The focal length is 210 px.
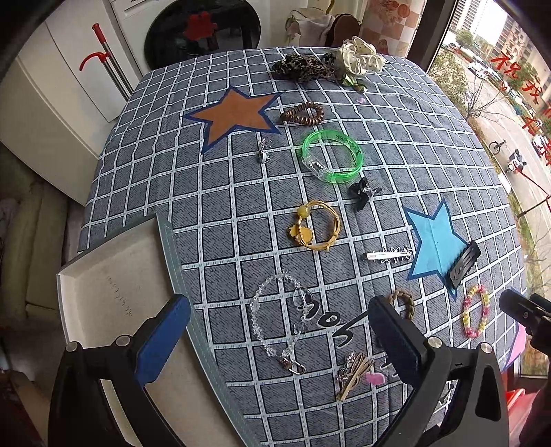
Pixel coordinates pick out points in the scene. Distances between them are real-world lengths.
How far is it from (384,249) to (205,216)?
0.201m

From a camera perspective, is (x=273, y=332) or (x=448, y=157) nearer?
(x=273, y=332)

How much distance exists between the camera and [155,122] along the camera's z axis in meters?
0.279

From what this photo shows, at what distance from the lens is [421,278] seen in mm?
202

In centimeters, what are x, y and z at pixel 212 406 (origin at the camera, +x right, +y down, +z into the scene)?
(-6.9, 18.2, 16.2)

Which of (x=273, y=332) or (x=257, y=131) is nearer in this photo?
(x=273, y=332)

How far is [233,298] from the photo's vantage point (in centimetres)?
20.2

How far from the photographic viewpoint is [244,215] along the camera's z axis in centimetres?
22.8

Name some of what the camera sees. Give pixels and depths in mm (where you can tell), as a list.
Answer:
- green bangle [332, 154]
- leopard scrunchie [303, 67]: 274 mm
- yellow cord bracelet [315, 225]
- silver star clip [389, 255]: 206 mm
- white tray [114, 285]: 200 mm
- white scrunchie [362, 55]

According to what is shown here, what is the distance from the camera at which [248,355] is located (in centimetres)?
18.4

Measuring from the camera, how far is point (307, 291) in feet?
0.663

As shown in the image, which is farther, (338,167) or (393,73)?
(393,73)

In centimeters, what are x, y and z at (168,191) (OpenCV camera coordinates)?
(-13.9, -5.5, 24.0)

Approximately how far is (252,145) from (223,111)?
0.307ft

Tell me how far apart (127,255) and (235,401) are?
0.208 m

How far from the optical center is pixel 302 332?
0.623 feet

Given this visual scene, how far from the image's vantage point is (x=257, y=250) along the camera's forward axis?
0.216 meters

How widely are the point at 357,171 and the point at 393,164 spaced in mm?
69
